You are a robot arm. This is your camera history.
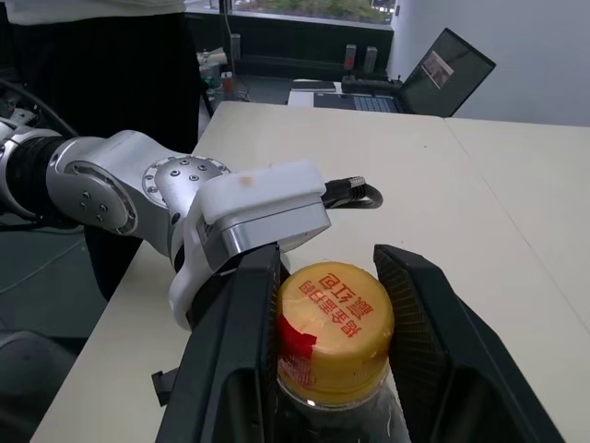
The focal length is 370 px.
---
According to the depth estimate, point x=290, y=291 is 85mm from the camera.
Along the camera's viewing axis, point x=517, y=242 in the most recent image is 375mm out.
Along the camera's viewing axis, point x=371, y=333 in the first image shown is 76mm out.
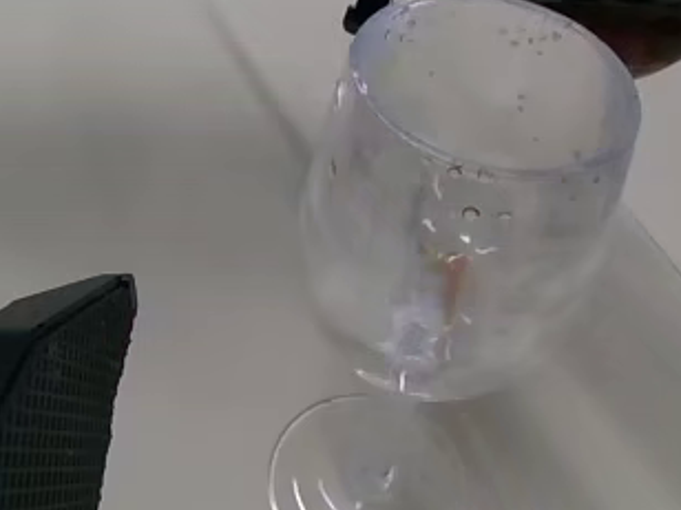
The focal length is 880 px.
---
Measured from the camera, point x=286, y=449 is 303mm away.
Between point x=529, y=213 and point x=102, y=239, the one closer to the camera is point x=529, y=213.
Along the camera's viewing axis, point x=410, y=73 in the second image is 199mm out.
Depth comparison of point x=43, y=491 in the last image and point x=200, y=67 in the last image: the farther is point x=200, y=67 in the last image.
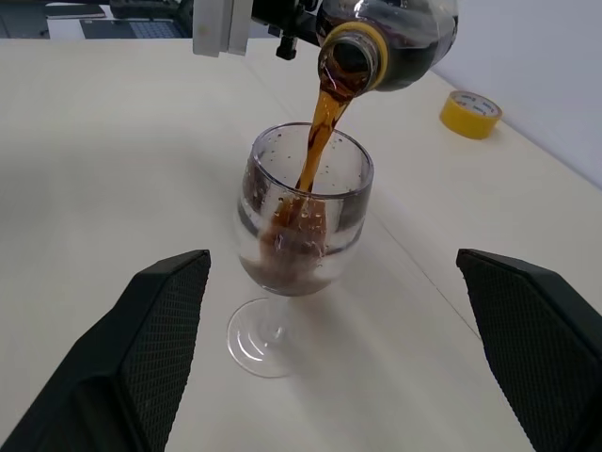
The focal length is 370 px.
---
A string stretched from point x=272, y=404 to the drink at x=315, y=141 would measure 182mm.
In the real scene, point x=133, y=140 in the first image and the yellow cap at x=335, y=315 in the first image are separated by 201mm, point to point.
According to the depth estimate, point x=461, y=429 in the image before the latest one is 317mm from the camera.
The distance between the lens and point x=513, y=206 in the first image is 425mm.
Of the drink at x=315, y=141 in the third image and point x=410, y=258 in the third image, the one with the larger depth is point x=410, y=258 in the third image.
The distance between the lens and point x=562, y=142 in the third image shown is 585mm.
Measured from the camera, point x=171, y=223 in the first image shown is 199mm away.
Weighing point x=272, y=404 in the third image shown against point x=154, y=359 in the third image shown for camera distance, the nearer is point x=154, y=359 in the third image shown.
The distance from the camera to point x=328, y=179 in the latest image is 213mm.
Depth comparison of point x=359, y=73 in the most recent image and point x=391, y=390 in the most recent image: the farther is point x=391, y=390 in the most recent image.
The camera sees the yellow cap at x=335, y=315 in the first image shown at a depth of 80mm.
